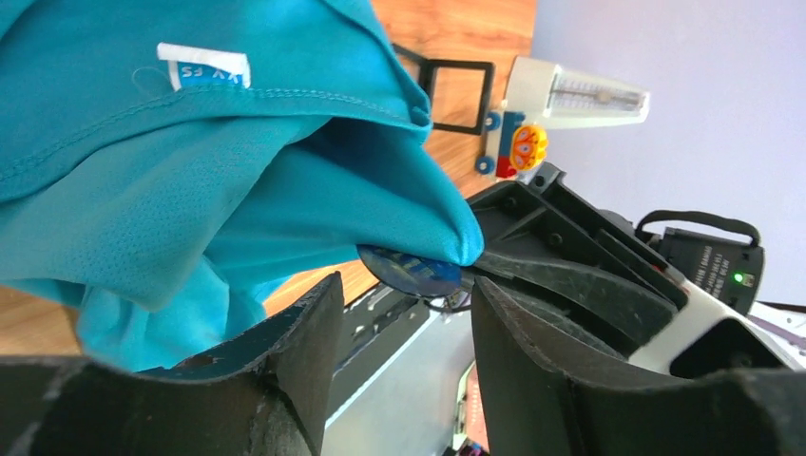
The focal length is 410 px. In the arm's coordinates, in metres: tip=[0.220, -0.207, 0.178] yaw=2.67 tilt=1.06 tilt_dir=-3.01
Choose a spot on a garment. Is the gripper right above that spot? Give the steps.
Garment: at (191, 192)
Going straight down, the gripper lands at: (330, 254)
Error right in the picture ≈ -0.048 m
Error up in the picture ≈ 0.036 m
Picture right, in the arm's axes = (cos(yaw), sin(yaw)) = (cos(2.67), sin(2.67)) = (-0.891, 0.454)
Picture up, in the arm's axes = (-sin(yaw), cos(yaw)) = (-0.454, -0.891)
Move = error right × picture right + error up × picture up = -0.048 × (-0.891, 0.454) + 0.036 × (-0.454, -0.891) = (0.026, -0.054) m
Goal = tip + move = (0.220, -0.207) + (0.026, -0.054) = (0.246, -0.261) m
Length of the move = √(0.026² + (-0.054)²) = 0.060 m
Lined up (within 0.02 m)? 0.060 ≥ 0.02, so no
